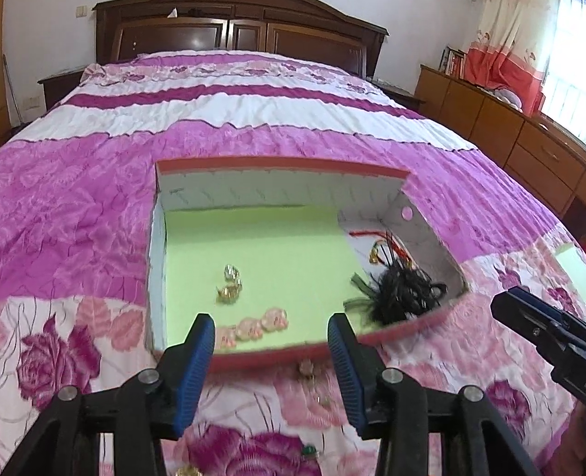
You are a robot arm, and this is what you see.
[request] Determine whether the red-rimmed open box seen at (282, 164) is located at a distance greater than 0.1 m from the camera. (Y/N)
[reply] Y
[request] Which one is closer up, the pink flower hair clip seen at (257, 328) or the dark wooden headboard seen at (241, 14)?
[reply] The pink flower hair clip
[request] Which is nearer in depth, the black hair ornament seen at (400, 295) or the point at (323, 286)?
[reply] The black hair ornament seen at (400, 295)
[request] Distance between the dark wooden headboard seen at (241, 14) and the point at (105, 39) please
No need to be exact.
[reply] ~0.88 m
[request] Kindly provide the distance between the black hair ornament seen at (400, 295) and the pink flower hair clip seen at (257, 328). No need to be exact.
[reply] ~0.12 m
